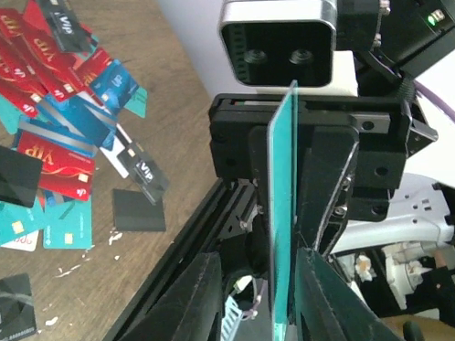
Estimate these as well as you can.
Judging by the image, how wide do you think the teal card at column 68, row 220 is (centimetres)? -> 4.8 centimetres.
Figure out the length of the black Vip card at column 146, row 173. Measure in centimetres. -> 8.6 centimetres.
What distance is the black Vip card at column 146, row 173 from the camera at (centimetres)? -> 50.4 centimetres.
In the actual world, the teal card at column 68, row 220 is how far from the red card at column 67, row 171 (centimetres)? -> 5.5 centimetres.
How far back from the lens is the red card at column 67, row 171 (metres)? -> 0.395 metres.
